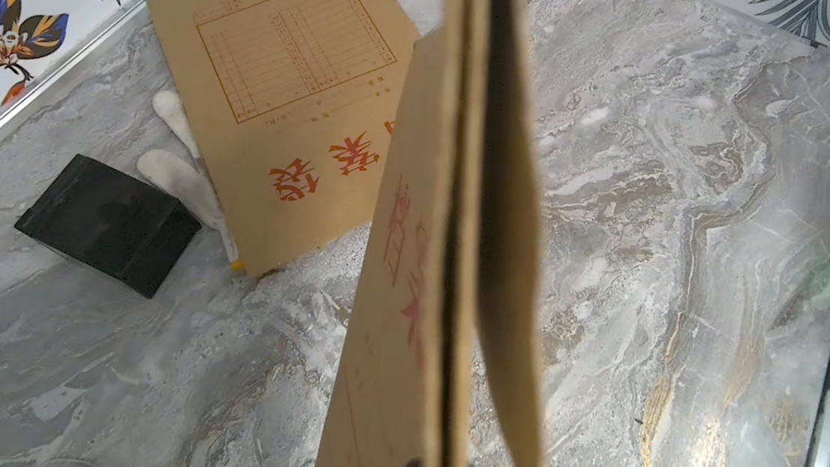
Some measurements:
In real life, the small black box @ [102, 217] is about 11.0 cm long.
The depth at the small black box @ [102, 217] is 38.4 cm.
